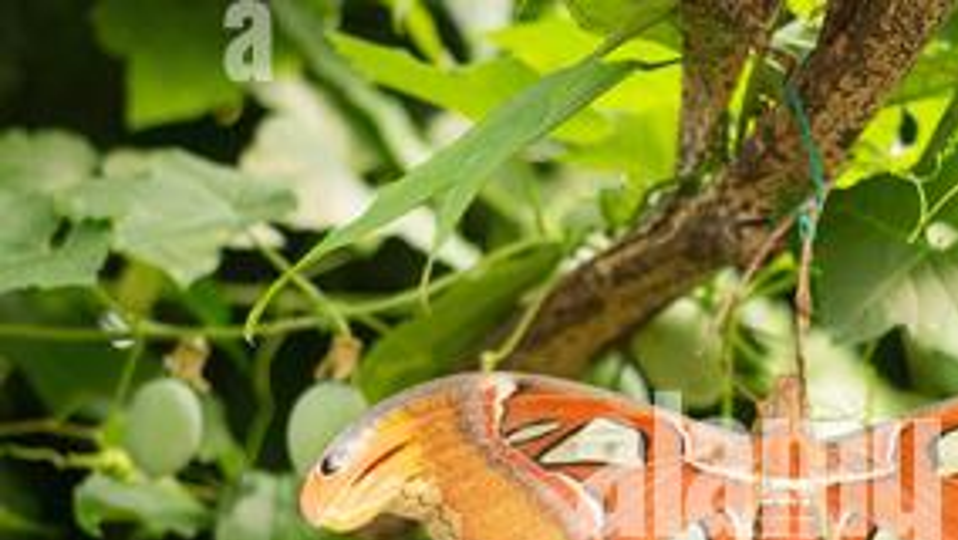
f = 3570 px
- Can u tell how long the green leaf near 470,160 is
- 10.0 cm
